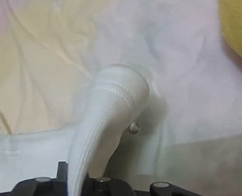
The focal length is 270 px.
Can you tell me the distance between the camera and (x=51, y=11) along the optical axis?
0.351m

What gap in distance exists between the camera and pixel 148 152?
0.199 m

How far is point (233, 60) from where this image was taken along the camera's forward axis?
184 mm

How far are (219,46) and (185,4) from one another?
0.202 ft

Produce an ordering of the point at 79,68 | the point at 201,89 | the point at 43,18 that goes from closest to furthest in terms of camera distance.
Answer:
1. the point at 201,89
2. the point at 79,68
3. the point at 43,18

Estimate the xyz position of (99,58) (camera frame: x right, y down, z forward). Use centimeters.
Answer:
(-2.1, -4.0, 27.1)

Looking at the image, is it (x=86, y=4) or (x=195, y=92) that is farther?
(x=86, y=4)

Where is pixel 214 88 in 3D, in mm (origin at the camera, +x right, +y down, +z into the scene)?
(69, -7, 187)

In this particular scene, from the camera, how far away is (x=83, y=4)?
320 millimetres

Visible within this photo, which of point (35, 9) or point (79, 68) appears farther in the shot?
point (35, 9)

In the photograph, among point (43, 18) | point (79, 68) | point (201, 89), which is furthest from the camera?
point (43, 18)

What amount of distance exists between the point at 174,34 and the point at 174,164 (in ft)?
0.367

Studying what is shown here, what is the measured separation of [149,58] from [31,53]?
0.578 ft

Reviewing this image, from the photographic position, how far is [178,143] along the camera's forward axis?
7.35 inches

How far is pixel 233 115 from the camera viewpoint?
0.559 ft

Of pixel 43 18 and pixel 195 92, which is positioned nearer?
pixel 195 92

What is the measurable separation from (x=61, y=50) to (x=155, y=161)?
7.21 inches

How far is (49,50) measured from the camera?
320mm

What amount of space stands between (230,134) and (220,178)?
0.029 meters

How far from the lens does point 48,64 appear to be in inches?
12.27

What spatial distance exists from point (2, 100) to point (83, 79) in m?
0.136

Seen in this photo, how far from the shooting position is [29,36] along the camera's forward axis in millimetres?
354

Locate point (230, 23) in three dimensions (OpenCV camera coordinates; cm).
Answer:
(6.7, -4.4, 14.7)
